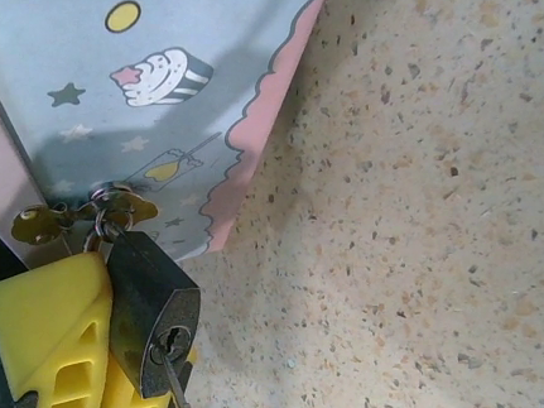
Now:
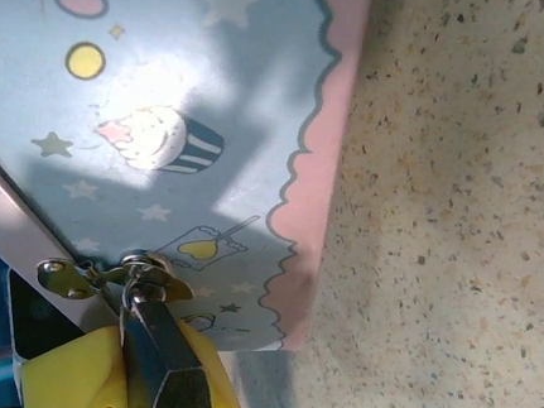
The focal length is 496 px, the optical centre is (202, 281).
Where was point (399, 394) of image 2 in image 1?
[257, 335]
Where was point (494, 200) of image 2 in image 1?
[323, 129]
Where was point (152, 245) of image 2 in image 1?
moved
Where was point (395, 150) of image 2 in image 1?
hidden
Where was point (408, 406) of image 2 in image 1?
[264, 345]
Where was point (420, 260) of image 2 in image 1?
[270, 199]
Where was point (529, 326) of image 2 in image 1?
[351, 245]
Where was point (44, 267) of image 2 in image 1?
moved
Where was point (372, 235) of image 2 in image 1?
hidden
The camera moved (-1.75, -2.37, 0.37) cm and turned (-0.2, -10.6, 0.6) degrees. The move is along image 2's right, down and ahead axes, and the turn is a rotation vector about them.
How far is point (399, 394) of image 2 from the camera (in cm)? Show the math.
Same point in image 1: (257, 335)
Lens distortion: small
Corrected for the turn = (257, 335) rotated by (0.2, 10.6, -0.6) degrees = (354, 334)
Disparity in y = 334 - 394 = -60 px
Pixels from centre = 334 - 281 = 53 px
Depth = (focal length * move down - pixels from centre * move ahead) / disparity = (496 * (-2.37) - 53 * 0.37) / (-60) = (-1175.52 - 19.61) / (-60) = -1195.13 / (-60) = 19.9 cm
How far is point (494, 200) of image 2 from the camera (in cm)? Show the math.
Same point in image 1: (323, 129)
Lens distortion: small
Corrected for the turn = (323, 129) rotated by (0.2, 10.6, -0.6) degrees = (424, 115)
Disparity in y = 115 - 200 = -85 px
Pixels from centre = 115 - 281 = -166 px
Depth = (focal length * move down - pixels from centre * move ahead) / disparity = (496 * (-2.37) - (-166) * 0.37) / (-85) = (-1175.52 - (-61.42)) / (-85) = -1114.1 / (-85) = 13.1 cm
